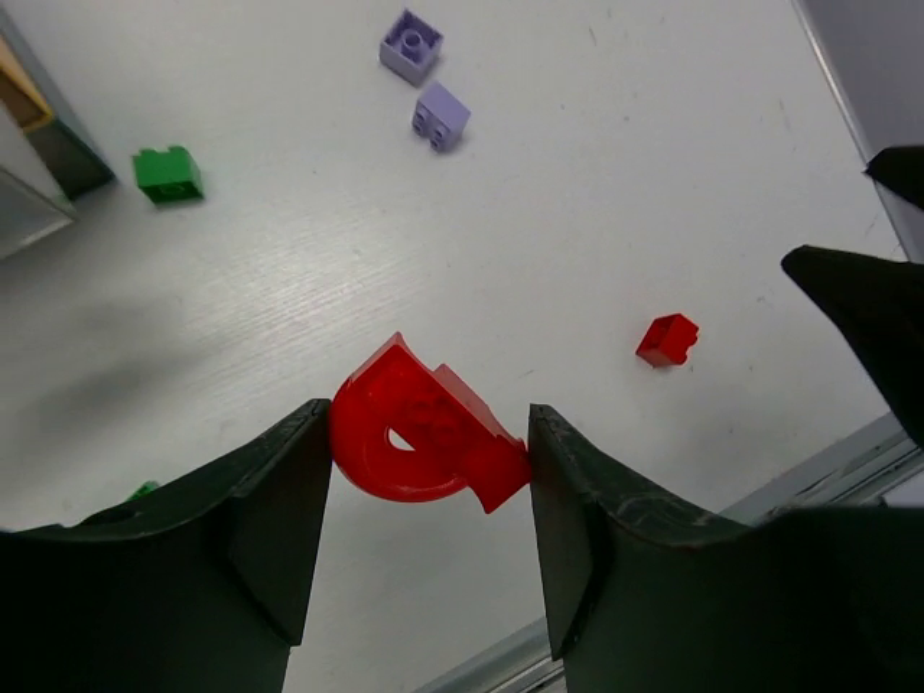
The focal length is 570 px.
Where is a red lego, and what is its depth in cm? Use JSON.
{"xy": [672, 332], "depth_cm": 39.0}
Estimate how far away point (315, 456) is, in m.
0.127
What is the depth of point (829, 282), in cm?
18.8
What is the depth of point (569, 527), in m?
0.096
